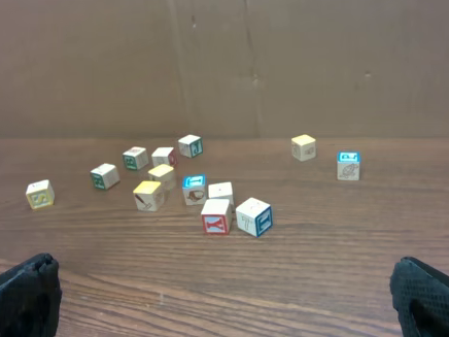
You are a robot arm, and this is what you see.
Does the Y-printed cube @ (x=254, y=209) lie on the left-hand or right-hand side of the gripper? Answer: right
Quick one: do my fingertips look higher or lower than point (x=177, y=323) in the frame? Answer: higher
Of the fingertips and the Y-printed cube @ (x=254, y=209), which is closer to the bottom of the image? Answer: the fingertips
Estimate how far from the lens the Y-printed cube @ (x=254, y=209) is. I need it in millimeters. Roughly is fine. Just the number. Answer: 387
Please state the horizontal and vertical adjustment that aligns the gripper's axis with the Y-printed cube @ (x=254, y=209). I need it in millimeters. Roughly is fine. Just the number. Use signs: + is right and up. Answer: [24, -152]
